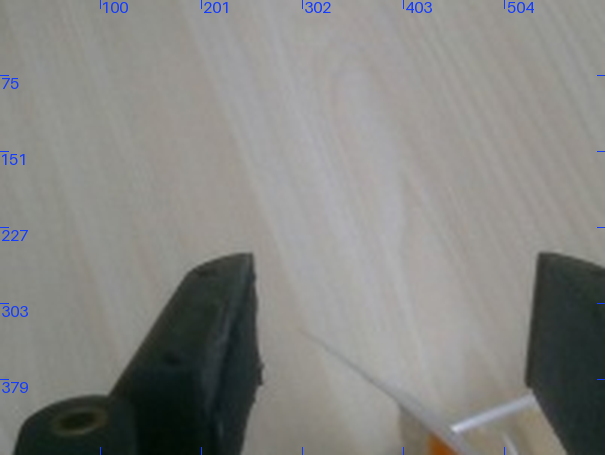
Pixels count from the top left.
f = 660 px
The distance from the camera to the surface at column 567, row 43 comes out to 34.4 cm.
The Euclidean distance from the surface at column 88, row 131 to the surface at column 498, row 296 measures 20.7 cm.
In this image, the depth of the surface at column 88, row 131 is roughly 31.6 cm.
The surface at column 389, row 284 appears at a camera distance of 30.0 cm.
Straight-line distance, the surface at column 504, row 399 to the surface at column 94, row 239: 19.8 cm.
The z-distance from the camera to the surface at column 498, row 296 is 30.0 cm.
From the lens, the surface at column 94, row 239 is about 30.0 cm away.
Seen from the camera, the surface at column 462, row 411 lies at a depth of 28.4 cm.
